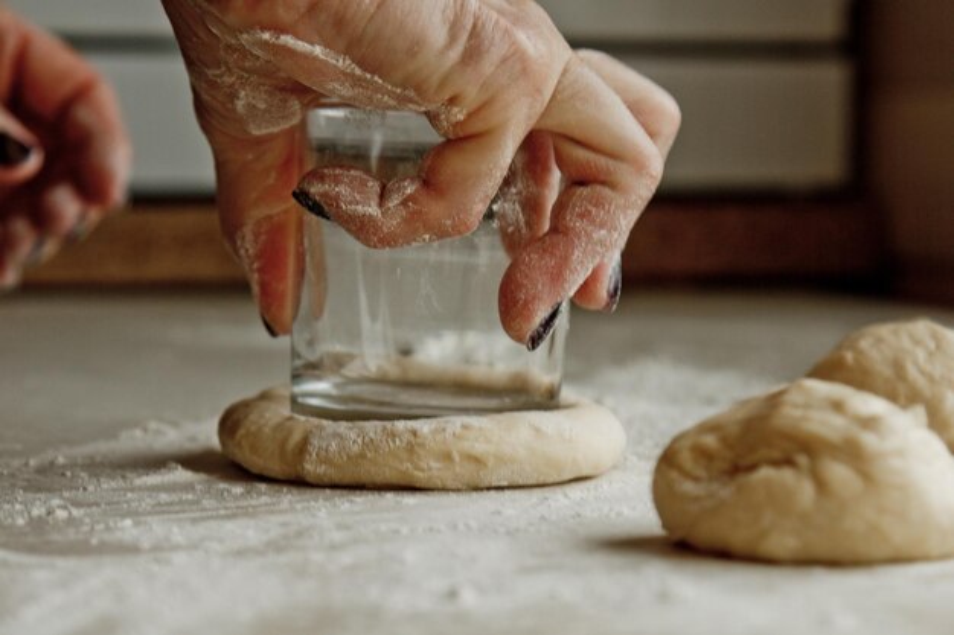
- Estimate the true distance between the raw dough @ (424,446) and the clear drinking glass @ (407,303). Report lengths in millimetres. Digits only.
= 47
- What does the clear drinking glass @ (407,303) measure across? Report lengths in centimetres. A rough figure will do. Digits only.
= 7
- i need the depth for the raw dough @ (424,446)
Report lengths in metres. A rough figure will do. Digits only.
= 0.57
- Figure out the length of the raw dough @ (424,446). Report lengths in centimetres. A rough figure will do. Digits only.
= 11
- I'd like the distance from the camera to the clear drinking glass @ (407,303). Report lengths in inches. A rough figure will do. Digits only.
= 24
